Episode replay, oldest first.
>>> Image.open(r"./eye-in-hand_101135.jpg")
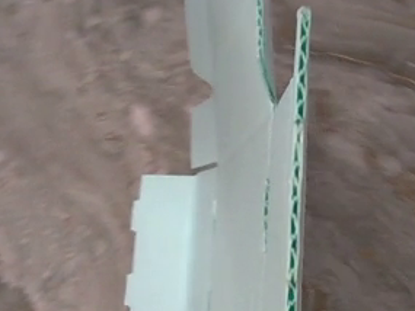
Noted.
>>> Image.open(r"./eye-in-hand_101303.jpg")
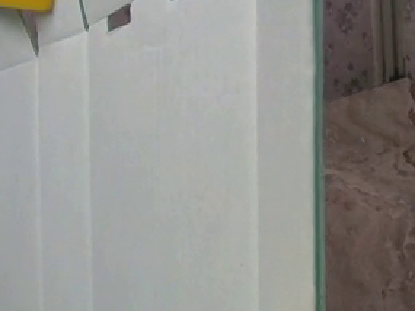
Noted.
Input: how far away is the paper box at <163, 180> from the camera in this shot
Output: 5.5 inches
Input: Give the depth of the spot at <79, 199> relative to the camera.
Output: 7.3 inches
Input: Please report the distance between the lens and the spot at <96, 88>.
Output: 6.8 inches
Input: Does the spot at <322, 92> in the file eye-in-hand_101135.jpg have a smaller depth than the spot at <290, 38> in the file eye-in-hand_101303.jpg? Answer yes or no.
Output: no
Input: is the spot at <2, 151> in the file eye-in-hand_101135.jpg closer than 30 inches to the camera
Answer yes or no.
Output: yes
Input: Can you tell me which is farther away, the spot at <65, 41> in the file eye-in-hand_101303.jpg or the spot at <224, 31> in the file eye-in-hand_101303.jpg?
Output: the spot at <65, 41> in the file eye-in-hand_101303.jpg
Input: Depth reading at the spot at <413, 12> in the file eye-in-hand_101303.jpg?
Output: 32.3 inches
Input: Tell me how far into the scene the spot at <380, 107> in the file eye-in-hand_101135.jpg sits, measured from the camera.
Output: 15.5 inches
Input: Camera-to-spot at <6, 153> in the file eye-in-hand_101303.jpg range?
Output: 9.6 inches
